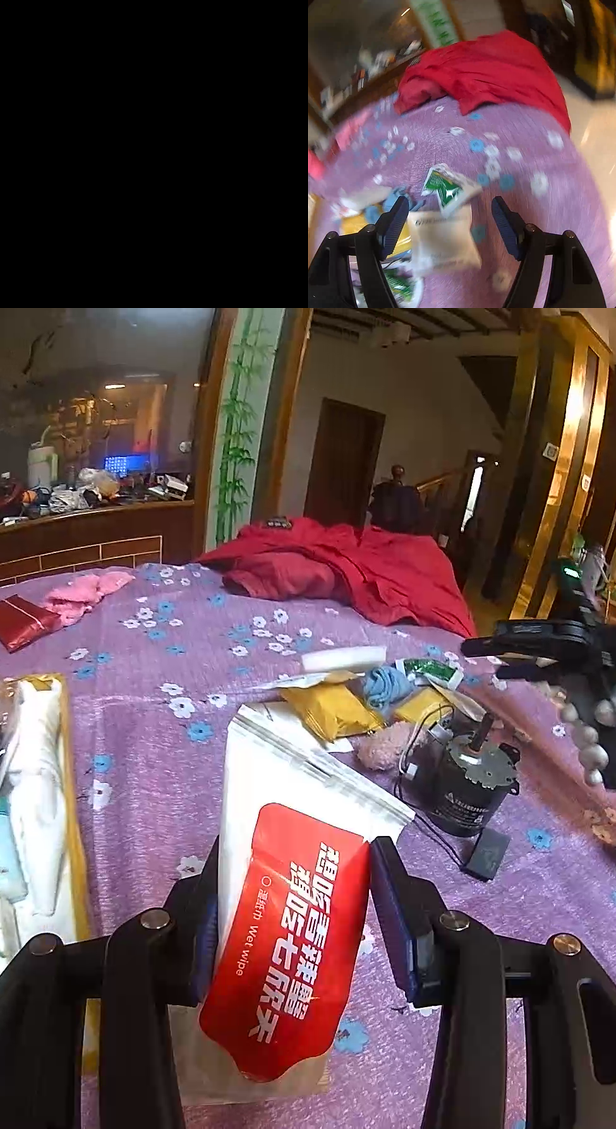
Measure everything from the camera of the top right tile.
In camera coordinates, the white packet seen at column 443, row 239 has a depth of 5 inches.
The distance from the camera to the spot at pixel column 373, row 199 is 7 inches.
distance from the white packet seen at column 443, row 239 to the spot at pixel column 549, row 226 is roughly 4 inches
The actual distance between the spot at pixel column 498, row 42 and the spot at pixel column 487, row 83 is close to 5 inches.
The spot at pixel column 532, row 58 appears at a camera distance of 10 inches.
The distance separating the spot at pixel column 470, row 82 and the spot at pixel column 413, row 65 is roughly 9 inches.
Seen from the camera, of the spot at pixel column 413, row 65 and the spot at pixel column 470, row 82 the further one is the spot at pixel column 413, row 65.
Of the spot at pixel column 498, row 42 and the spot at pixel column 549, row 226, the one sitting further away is the spot at pixel column 498, row 42.
